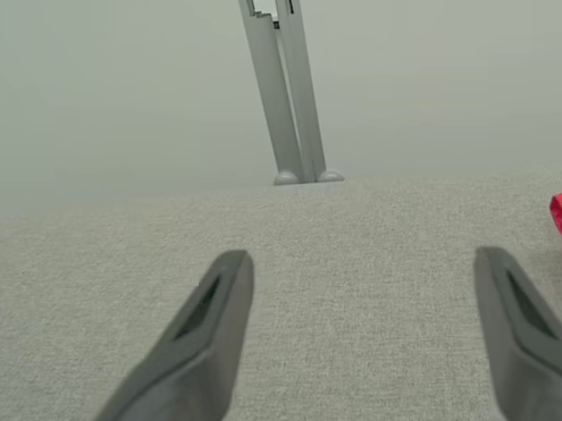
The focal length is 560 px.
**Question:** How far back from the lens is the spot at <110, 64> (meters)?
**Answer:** 0.825 m.

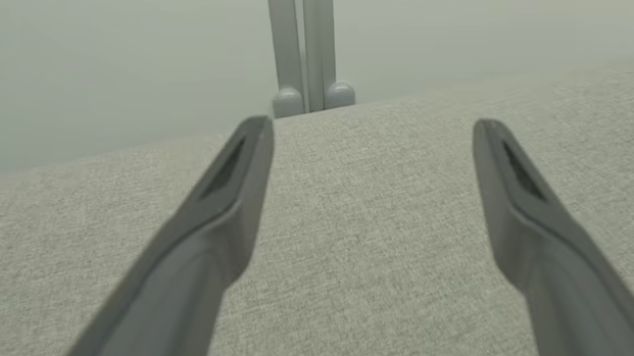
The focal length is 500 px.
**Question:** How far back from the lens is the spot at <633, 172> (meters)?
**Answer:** 0.260 m.

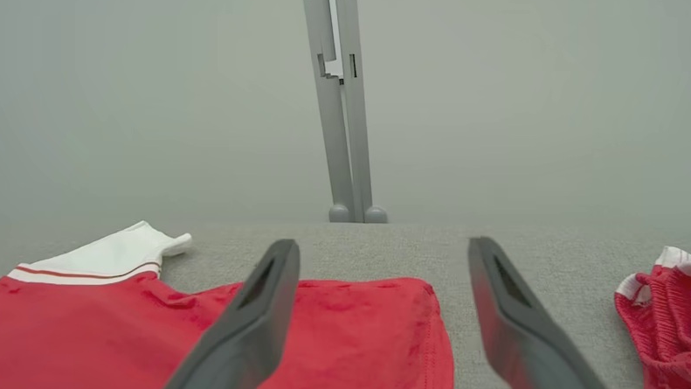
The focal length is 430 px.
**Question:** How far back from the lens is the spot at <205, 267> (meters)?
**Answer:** 0.406 m.

